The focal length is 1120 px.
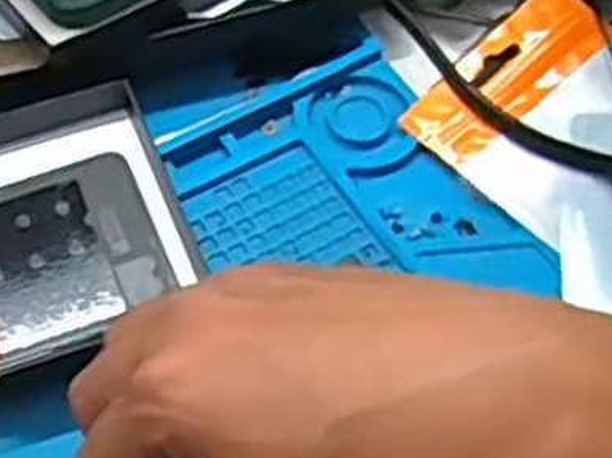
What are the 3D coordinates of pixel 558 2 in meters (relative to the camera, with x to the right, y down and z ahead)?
(0.096, -0.088, 0.468)

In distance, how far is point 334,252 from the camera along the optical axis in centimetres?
42.5

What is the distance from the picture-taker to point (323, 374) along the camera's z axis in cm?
26.9

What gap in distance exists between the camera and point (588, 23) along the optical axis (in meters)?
0.463

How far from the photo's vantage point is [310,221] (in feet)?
1.414

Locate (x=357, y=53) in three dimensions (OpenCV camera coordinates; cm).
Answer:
(1.9, -7.1, 46.6)

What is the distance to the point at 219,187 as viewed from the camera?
43.4 cm

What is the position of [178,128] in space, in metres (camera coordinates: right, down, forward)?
(-0.052, -0.040, 0.448)

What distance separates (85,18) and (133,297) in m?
0.123

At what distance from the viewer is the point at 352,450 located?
0.265 meters

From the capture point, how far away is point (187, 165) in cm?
43.7

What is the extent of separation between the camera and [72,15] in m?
0.434

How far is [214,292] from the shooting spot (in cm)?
29.5

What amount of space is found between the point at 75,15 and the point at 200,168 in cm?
7.8
